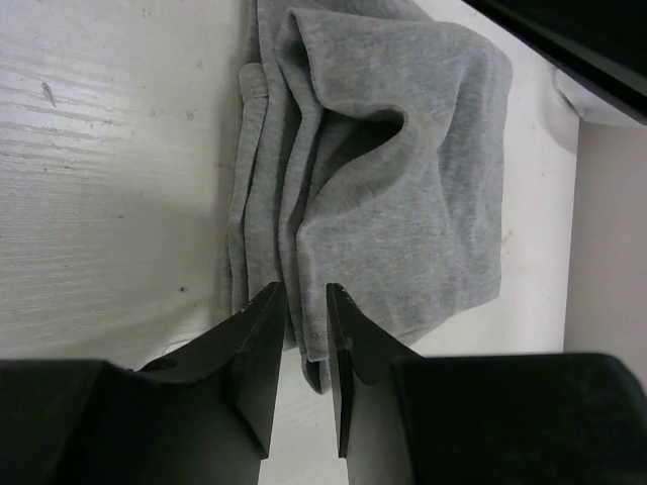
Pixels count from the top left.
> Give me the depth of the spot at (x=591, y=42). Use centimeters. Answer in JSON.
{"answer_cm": 9.5}
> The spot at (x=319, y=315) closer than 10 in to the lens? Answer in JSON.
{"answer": true}
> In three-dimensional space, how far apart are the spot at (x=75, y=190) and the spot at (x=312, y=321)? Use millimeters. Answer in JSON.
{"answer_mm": 102}
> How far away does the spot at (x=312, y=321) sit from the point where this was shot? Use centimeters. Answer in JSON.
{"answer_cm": 17.2}
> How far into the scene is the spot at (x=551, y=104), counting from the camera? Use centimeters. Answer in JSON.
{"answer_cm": 47.1}
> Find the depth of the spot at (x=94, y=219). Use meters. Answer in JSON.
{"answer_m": 0.120}
